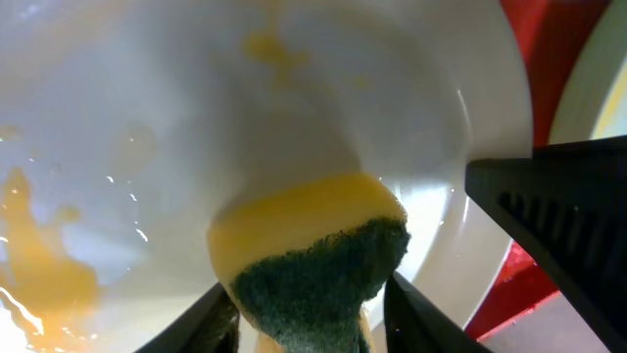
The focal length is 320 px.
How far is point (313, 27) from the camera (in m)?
0.09
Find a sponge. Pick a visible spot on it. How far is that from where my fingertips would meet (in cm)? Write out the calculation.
Where the fingertips would meet: pixel (311, 289), depth ≈ 9.5 cm
Sponge: pixel (313, 261), depth ≈ 7.3 cm
Forward = object depth − fingertip depth = 7.3 − 9.5 = -2.2 cm
Right of the fingertips ≈ 0.1 cm
Down from the fingertips ≈ -1.4 cm
Distance = √(forward² + right² + down²) = √((-2.2)² + 0.1² + (-1.4)²) = 2.6 cm
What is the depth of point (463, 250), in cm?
14.0
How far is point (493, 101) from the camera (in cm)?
10.7
